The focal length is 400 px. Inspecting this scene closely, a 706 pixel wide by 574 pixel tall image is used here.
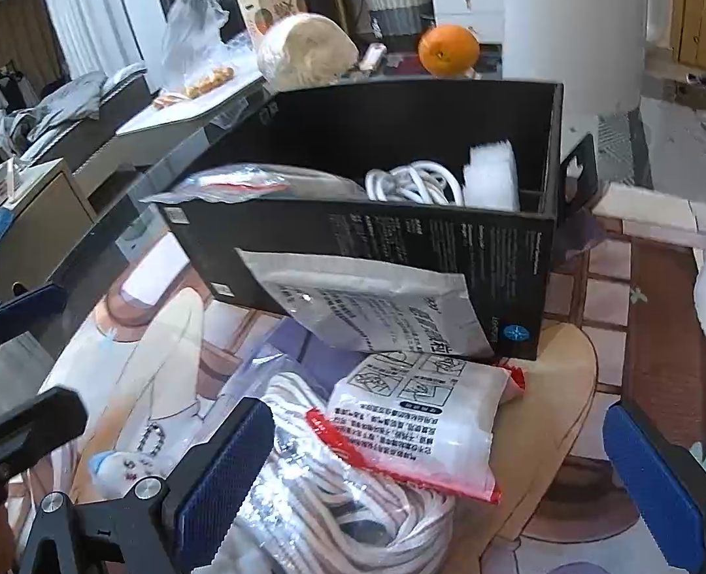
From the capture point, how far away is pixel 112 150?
155.1 cm

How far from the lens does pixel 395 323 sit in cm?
12.4

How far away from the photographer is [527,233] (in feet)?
0.35

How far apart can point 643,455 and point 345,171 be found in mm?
238

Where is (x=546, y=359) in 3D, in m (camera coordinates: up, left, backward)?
(-0.030, -0.078, -0.148)

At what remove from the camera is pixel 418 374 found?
124 mm

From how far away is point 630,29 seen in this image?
22.4 centimetres

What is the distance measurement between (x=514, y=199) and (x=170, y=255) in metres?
0.24

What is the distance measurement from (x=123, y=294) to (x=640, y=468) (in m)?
0.31

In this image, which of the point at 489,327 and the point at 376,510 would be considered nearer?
the point at 376,510

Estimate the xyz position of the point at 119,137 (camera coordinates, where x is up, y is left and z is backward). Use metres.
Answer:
(0.496, 0.829, -1.145)

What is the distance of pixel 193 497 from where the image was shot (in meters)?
0.07

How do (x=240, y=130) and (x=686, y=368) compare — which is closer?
(x=686, y=368)

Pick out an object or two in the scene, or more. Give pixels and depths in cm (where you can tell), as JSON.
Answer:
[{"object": "grey pouch", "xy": [375, 307], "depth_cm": 11.5}, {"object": "white cable coil", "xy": [414, 183]}]

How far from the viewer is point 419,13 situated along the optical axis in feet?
5.50

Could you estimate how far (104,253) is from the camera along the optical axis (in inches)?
13.40

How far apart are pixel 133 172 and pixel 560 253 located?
79.21 inches

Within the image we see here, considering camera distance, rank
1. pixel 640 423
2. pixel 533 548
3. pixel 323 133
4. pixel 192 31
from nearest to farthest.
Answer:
1. pixel 640 423
2. pixel 533 548
3. pixel 323 133
4. pixel 192 31
